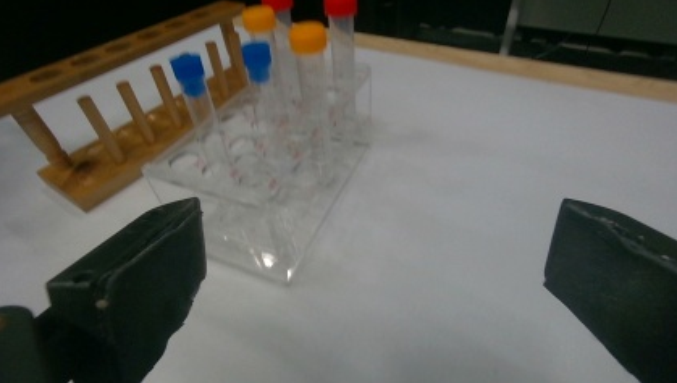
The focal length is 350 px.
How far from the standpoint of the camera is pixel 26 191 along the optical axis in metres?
0.298

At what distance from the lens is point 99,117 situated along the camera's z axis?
0.863ft

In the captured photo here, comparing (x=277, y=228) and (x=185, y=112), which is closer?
(x=277, y=228)

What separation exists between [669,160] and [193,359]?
366 millimetres

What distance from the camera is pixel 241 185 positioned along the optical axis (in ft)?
0.598

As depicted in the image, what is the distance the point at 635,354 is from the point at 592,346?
0.456 feet

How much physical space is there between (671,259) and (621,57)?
7.292 ft

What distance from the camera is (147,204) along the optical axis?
277 mm

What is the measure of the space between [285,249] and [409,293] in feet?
0.254

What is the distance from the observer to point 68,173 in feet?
0.942

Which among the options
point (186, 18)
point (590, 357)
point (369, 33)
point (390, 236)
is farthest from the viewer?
point (369, 33)

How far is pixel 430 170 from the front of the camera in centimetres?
28.5

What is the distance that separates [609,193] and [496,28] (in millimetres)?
2072

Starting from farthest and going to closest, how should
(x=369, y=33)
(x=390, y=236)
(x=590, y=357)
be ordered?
(x=369, y=33), (x=390, y=236), (x=590, y=357)

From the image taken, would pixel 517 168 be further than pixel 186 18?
No

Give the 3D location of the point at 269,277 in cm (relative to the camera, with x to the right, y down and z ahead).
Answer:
(-4.3, 5.3, 21.8)

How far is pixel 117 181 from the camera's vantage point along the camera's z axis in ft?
0.933

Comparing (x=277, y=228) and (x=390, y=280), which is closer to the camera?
(x=277, y=228)

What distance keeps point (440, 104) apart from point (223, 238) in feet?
0.842

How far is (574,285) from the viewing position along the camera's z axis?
0.079 m

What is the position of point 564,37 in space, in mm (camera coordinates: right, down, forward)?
(1170, -794, 1797)

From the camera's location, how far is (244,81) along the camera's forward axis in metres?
0.372

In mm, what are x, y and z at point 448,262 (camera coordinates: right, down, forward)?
(69, 45, 220)
